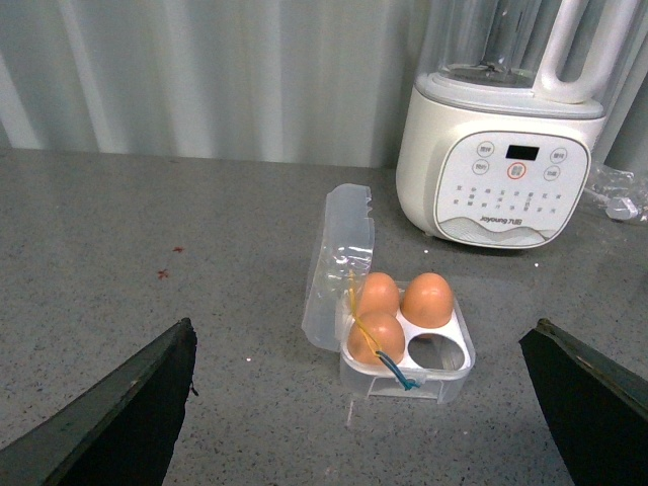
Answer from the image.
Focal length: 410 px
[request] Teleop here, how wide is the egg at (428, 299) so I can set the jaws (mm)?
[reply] roughly 38 mm
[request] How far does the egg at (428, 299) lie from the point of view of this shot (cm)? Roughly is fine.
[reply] It's roughly 32 cm from the lens.
